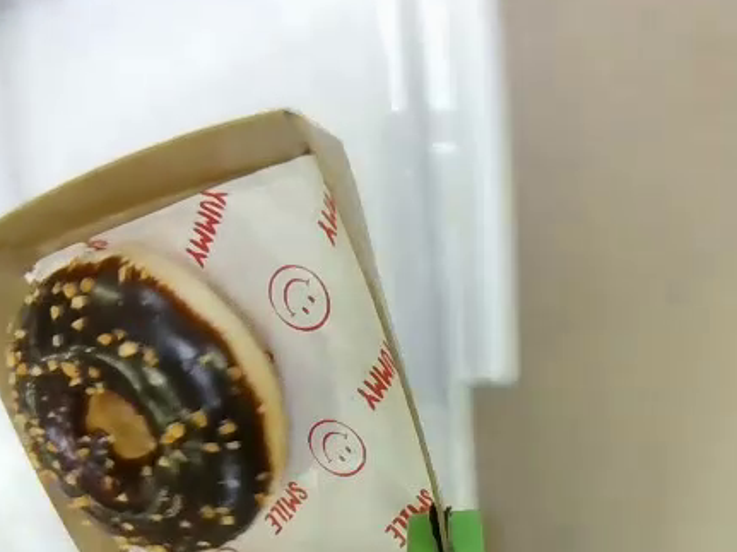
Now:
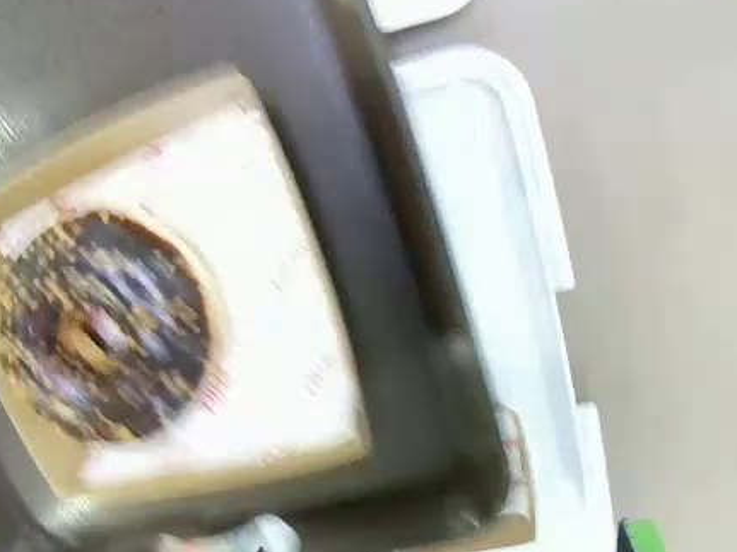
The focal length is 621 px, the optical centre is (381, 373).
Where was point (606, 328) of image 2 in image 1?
[634, 435]
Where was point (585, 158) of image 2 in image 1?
[652, 112]
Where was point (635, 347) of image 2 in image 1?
[673, 469]
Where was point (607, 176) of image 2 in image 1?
[683, 156]
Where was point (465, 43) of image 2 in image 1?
out of view
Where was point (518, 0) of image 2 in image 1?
out of view
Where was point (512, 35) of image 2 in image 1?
out of view
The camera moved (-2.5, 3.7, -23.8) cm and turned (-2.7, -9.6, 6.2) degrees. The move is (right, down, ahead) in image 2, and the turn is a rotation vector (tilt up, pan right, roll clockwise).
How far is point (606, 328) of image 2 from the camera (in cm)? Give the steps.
Match in image 1: (634, 435)
Lens distortion: too large to triangulate
Estimated depth ~ 47.2 cm
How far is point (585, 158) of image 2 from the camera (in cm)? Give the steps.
Match in image 1: (652, 112)
Lens distortion: too large to triangulate
Estimated depth ~ 42.2 cm
